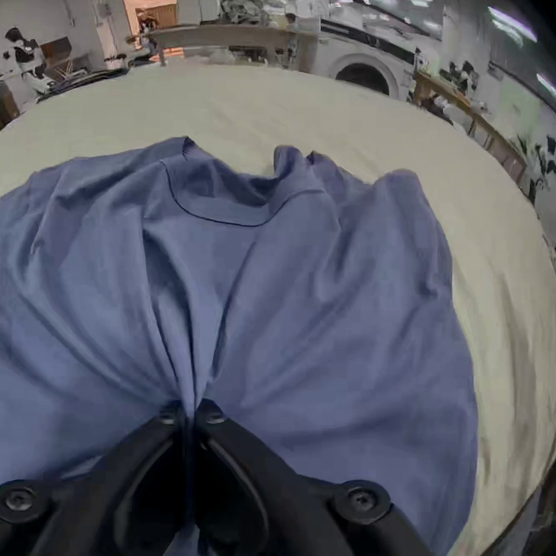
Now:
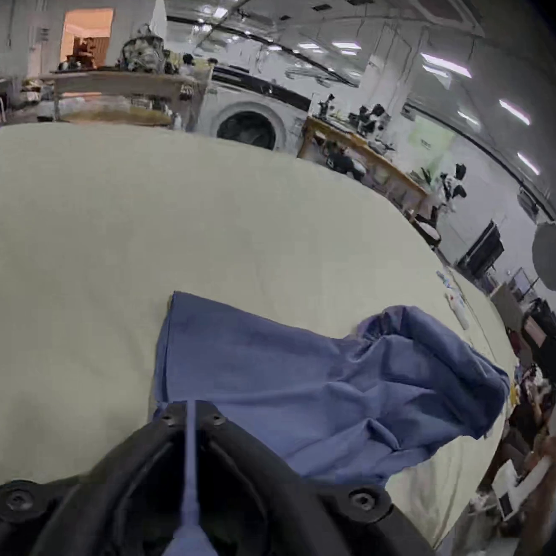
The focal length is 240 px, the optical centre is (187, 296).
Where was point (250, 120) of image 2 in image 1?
[363, 71]
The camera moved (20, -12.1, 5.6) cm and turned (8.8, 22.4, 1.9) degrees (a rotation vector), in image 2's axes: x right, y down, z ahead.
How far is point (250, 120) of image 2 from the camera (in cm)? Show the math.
In image 1: (363, 71)
Lens distortion: too large to triangulate
Estimated depth ≈ 106.1 cm
